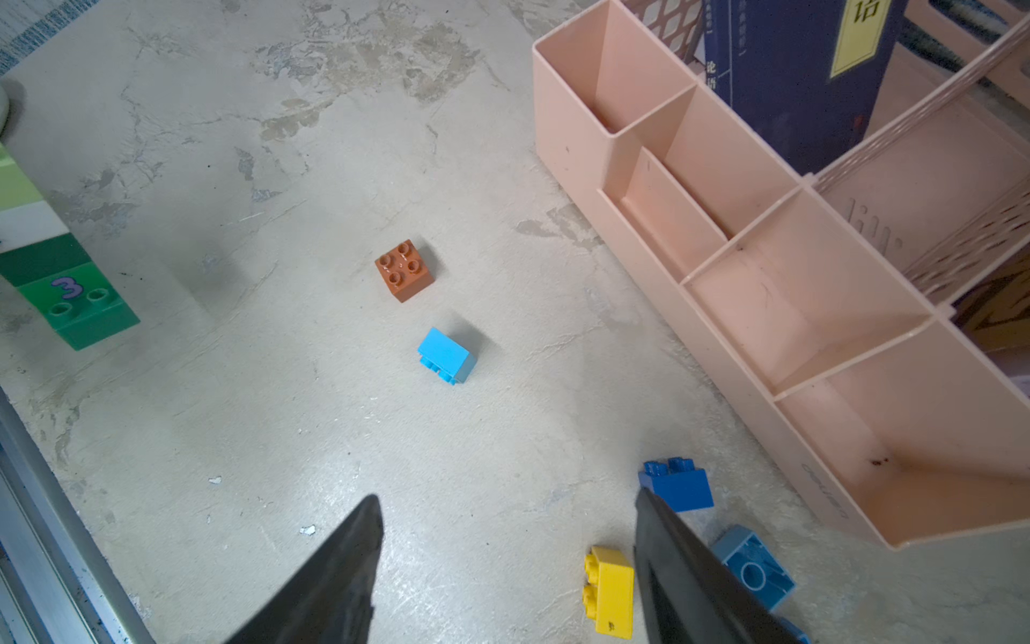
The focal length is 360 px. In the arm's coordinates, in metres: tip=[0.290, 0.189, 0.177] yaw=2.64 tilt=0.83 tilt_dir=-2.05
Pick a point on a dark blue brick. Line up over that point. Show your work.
Dark blue brick: at (677, 484)
Going straight down, the gripper lands at: (515, 490)
Error right in the image ≈ 0.094 m
Error up in the image ≈ 0.006 m
Image right, in the arm's axes = (cos(yaw), sin(yaw)) = (cos(2.64), sin(2.64)) = (-0.877, 0.481)
Image up, in the arm's axes = (-sin(yaw), cos(yaw)) = (-0.481, -0.877)
Move = error right × image right + error up × image up = 0.094 × (-0.877, 0.481) + 0.006 × (-0.481, -0.877) = (-0.085, 0.040) m
New position = tip + move = (0.290, 0.189) + (-0.085, 0.040) = (0.205, 0.229) m
Distance to move = √((-0.085)² + 0.040²) = 0.094 m
Already lined up (within 0.02 m)? 0.094 ≥ 0.02, so no
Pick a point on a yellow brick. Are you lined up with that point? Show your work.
Yellow brick: at (610, 591)
Going straight down, the gripper lands at: (515, 490)
Error right in the image ≈ 0.052 m
Error up in the image ≈ -0.045 m
Image right, in the arm's axes = (cos(yaw), sin(yaw)) = (cos(2.64), sin(2.64)) = (-0.877, 0.481)
Image up, in the arm's axes = (-sin(yaw), cos(yaw)) = (-0.481, -0.877)
Move = error right × image right + error up × image up = 0.052 × (-0.877, 0.481) + (-0.045) × (-0.481, -0.877) = (-0.024, 0.064) m
New position = tip + move = (0.290, 0.189) + (-0.024, 0.064) = (0.266, 0.253) m
Distance to move = √((-0.024)² + 0.064²) = 0.068 m
Lined up (within 0.02 m)? 0.068 ≥ 0.02, so no
